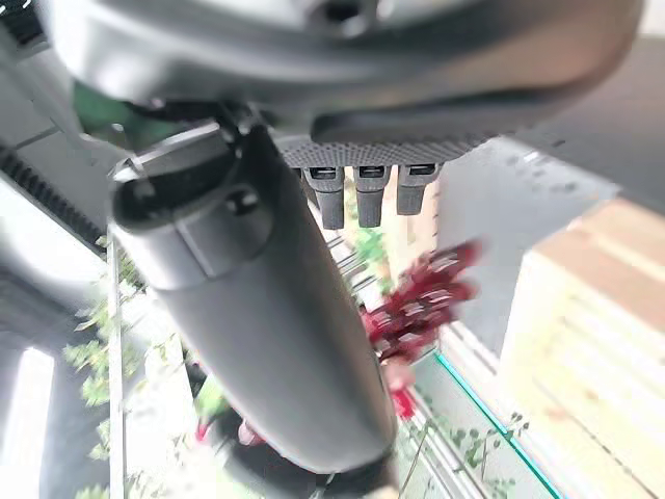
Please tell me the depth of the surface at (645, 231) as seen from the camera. 34.0 centimeters
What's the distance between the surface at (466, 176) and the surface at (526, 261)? 24.9 centimeters
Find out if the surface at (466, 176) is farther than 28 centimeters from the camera yes
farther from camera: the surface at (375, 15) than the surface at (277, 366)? no
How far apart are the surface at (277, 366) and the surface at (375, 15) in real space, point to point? 5.8 centimeters
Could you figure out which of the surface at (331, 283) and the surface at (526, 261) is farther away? the surface at (526, 261)
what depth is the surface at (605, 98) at 47.3 centimeters
